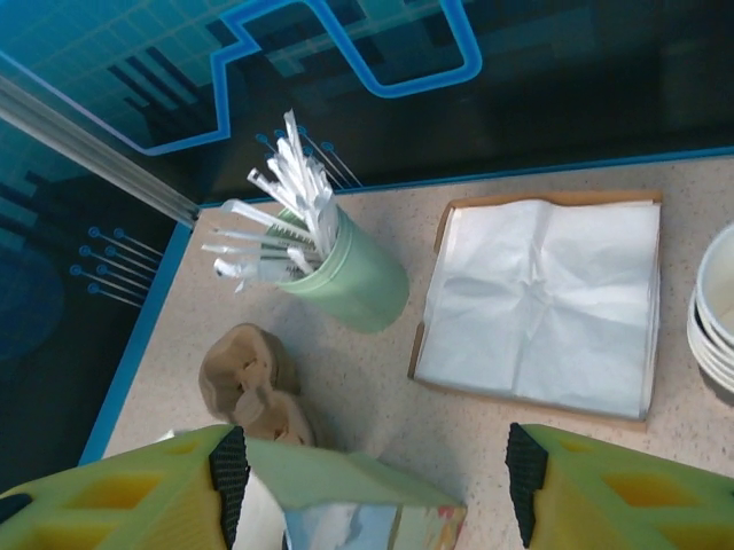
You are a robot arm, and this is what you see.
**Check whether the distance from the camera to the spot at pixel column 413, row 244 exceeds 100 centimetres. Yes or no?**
no

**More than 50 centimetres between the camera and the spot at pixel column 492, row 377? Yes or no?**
no

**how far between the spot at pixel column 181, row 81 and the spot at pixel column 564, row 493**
62.8 centimetres

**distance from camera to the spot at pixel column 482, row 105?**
48.0 centimetres

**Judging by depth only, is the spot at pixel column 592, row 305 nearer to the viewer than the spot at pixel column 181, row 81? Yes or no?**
yes

